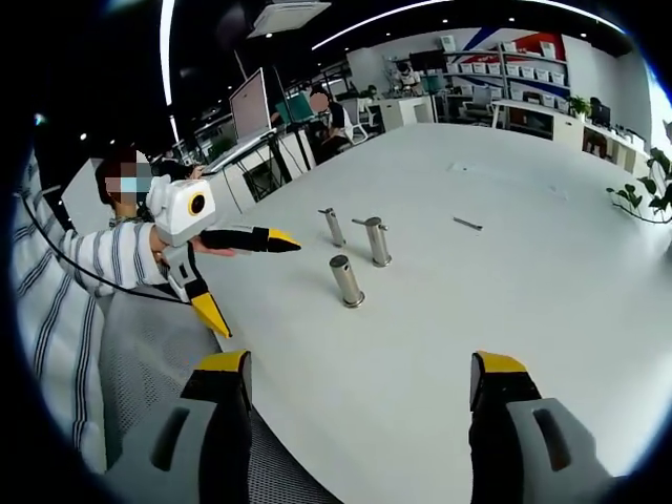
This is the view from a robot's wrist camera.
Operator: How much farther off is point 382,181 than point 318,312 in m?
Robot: The front-to-back separation from point 318,312 back to point 382,181 is 0.233 meters.
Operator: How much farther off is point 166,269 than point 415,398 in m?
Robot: The front-to-back separation from point 415,398 back to point 166,269 is 0.030 meters.
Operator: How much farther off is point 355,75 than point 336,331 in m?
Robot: The front-to-back separation from point 336,331 back to point 355,75 is 4.047 meters.
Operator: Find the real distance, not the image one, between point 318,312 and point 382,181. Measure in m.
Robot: As the crow flies, point 318,312 to point 382,181 is 0.358 meters.
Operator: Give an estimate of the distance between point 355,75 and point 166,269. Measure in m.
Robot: As the crow flies, point 355,75 to point 166,269 is 6.219 meters.
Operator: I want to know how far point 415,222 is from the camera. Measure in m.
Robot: From where the picture was taken, point 415,222 is about 0.348 meters away.
